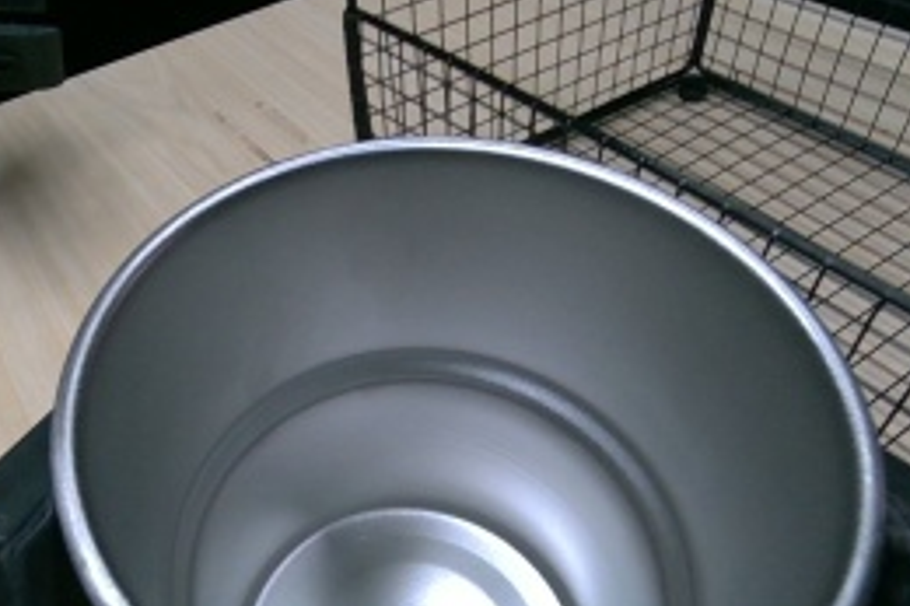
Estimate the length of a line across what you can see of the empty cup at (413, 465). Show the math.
Actual span ≈ 6.7 cm
Edges: (54, 465), (880, 465)
Span in the image = 880 − 54 = 826 px
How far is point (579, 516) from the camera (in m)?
0.103
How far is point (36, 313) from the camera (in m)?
0.333
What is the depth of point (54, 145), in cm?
43.1
